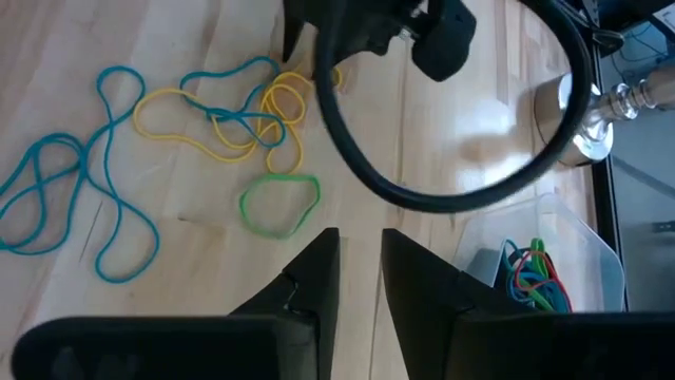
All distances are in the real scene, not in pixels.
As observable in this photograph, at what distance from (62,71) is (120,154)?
62 mm

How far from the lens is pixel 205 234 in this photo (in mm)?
235

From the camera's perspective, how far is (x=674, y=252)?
2.460 meters

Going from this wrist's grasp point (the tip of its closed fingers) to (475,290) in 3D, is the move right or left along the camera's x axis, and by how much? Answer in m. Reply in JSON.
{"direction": "right", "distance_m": 0.017}

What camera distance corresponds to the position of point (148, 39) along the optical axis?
243 millimetres

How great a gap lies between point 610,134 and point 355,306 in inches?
17.49

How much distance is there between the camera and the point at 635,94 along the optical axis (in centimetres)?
40.5

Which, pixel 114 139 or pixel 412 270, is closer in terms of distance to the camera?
pixel 412 270

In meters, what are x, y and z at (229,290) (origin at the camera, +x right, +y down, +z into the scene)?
(-0.073, 0.070, 0.235)

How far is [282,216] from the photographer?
0.865ft

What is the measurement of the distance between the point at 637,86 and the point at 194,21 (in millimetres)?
487

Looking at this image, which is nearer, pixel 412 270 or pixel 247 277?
pixel 412 270

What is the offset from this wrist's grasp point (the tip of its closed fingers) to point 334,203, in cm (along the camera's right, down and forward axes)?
(-1.1, -0.6, 17.9)

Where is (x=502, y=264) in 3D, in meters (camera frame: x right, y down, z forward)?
(0.155, 0.071, 0.317)

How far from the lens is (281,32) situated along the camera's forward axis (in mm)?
297

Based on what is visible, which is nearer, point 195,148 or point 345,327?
point 195,148

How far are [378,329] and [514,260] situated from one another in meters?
0.154

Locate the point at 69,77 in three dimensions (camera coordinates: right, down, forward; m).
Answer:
(-0.169, -0.070, 0.215)

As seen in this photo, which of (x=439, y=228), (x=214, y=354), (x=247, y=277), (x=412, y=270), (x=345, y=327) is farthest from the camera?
(x=439, y=228)

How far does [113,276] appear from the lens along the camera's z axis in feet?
0.674

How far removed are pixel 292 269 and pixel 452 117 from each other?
1.147 ft

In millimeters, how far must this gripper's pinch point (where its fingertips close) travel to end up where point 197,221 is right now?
163

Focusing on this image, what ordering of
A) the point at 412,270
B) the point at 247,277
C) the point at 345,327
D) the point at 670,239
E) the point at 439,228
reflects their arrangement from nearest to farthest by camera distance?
1. the point at 412,270
2. the point at 247,277
3. the point at 345,327
4. the point at 439,228
5. the point at 670,239

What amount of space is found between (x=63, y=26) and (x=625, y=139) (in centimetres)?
326.3

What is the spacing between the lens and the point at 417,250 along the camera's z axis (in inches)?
3.47

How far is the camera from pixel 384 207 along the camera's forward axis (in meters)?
0.311

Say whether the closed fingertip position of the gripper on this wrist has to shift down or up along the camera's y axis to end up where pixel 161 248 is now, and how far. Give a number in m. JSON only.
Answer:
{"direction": "down", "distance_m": 0.021}
